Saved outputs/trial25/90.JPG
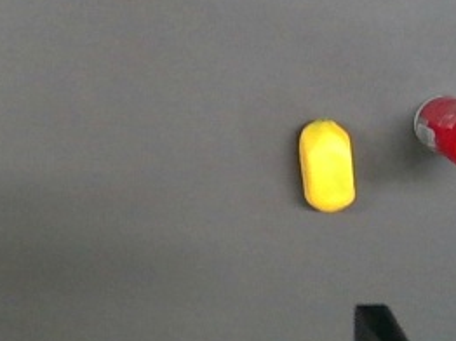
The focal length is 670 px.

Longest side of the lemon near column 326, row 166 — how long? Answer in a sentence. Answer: Along its longest axis, the lemon near column 326, row 166 measures 8.1 centimeters.
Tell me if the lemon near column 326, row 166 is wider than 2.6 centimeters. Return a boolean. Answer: true
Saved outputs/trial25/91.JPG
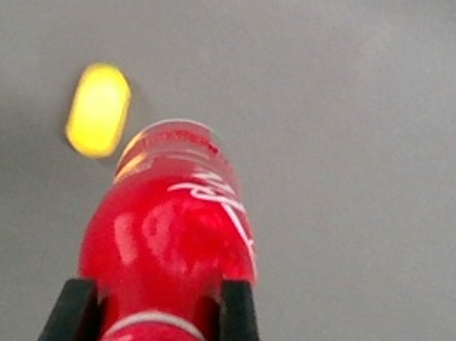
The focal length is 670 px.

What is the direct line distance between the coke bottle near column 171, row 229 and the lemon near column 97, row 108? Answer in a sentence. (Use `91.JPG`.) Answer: Measured in 3D, the distance from the coke bottle near column 171, row 229 to the lemon near column 97, row 108 is 42.2 centimeters.
